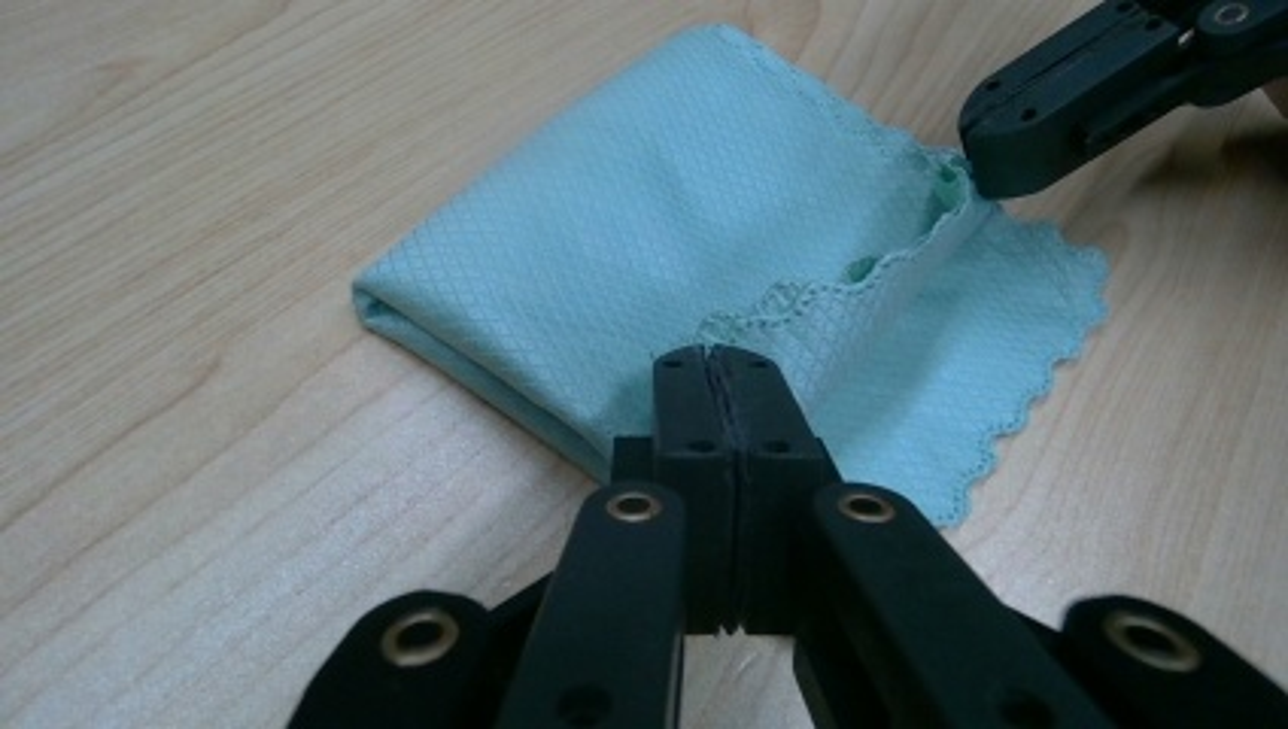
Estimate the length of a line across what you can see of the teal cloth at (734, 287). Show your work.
True size: about 11.9 cm
Opposite edges: (521, 149), (990, 453)
Apparent size = sqrt((990 - 521)^2 + (453 - 149)^2) = 559 px
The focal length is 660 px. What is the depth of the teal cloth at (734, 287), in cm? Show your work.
Depth = focal length * true size / apparent size = 660 * 11.9 / 559 = 14.1 cm
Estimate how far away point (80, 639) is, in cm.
10.4
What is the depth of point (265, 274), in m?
0.143
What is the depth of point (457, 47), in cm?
18.9
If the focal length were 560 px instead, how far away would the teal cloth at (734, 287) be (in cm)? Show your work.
Depth = focal length * true size / apparent size = 560 * 11.9 / 559 = 11.9 cm
